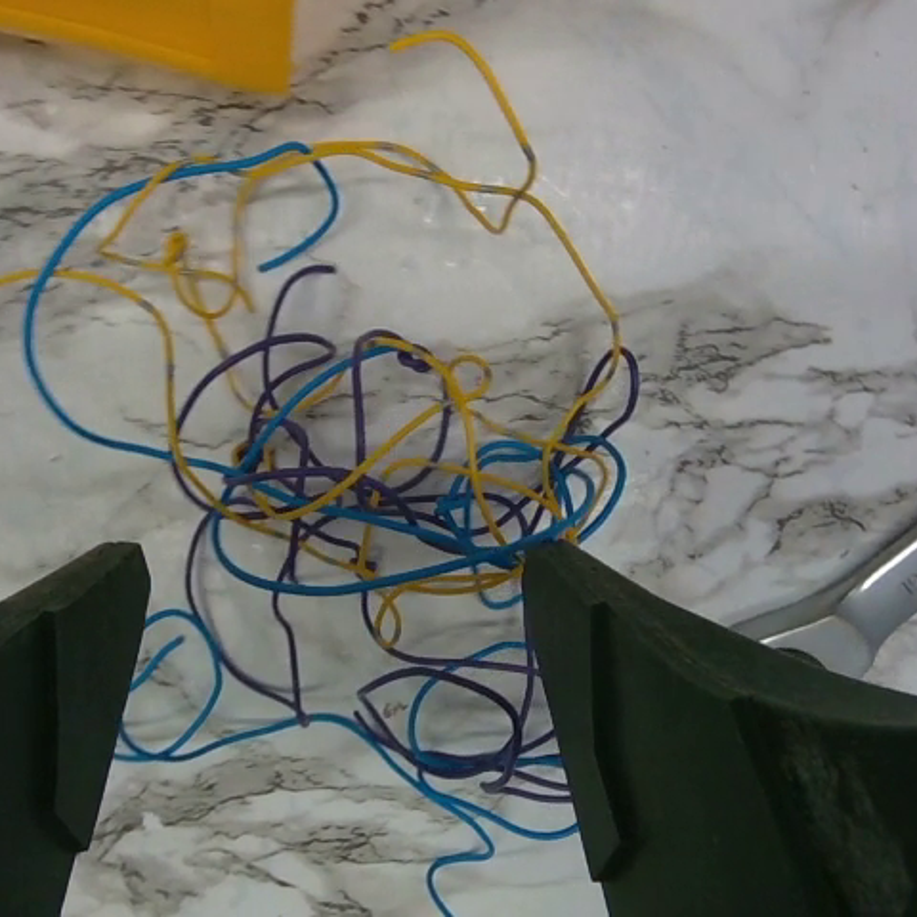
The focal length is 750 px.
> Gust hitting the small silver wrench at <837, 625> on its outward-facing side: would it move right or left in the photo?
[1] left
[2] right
[1] left
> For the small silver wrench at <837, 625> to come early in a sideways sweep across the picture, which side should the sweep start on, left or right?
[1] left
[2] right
[2] right
